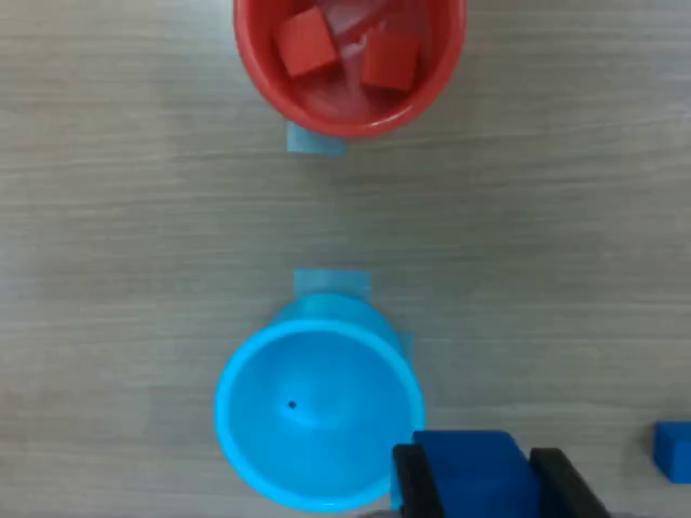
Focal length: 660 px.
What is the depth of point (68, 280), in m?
0.38
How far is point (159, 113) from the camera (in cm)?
35.8
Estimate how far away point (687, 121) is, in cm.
34.5
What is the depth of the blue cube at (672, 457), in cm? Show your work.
Actual size ≈ 3.3 cm
Edges: (672, 422), (672, 481)
Size in pixels = 481 − 422 = 59 px
Distance = focal length × actual size ÷ size in pixels = 660 × 3.3 ÷ 59 = 36.9 cm
